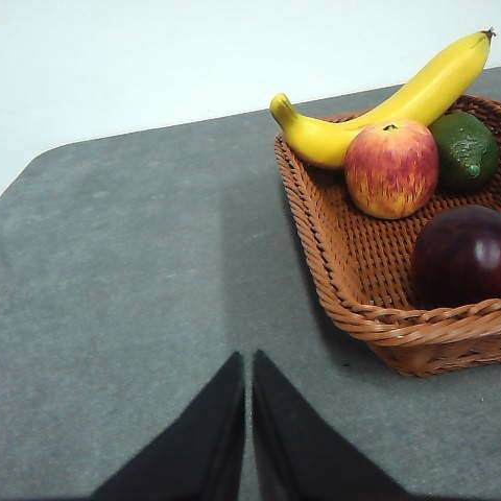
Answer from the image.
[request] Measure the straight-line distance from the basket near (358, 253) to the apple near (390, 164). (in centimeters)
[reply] About 6.7 centimeters.
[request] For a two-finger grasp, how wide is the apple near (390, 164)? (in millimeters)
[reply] Looks like 67 millimeters.
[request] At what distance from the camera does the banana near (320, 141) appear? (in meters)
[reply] Roughly 0.393 meters from the viewpoint.
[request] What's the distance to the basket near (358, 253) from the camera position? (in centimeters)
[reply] Looks like 34.5 centimeters.
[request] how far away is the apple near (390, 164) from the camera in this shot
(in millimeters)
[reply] That's 339 millimeters.
